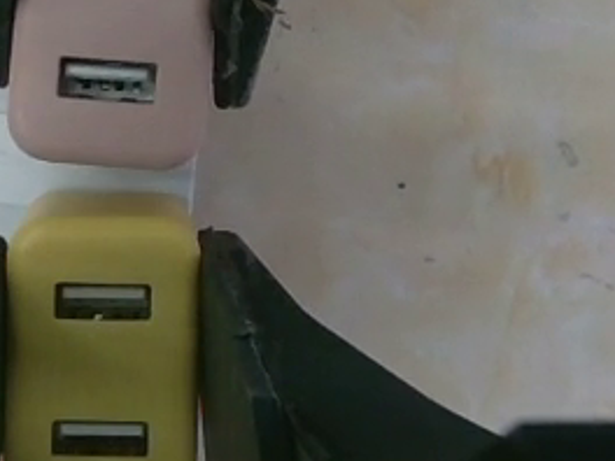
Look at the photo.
Prompt: Relative to the camera, is point (x=499, y=213) nearer than point (x=66, y=38)? Answer yes or no.
Response: no

Prompt: Does point (x=61, y=108) appear deeper in the image than point (x=495, y=308)? Answer yes or no.
Response: no

Prompt: Roughly how far is point (x=539, y=91) from point (x=474, y=210) in the actual scene?
Response: 0.029 m

Prompt: Camera-to-point (x=539, y=91) range?
Response: 0.221 m

Prompt: What's the distance from my viewpoint to point (x=474, y=210)?
Response: 0.222 m

Prompt: Find the real distance, not the image one, between point (x=499, y=213) and point (x=66, y=38).
Response: 0.124 m

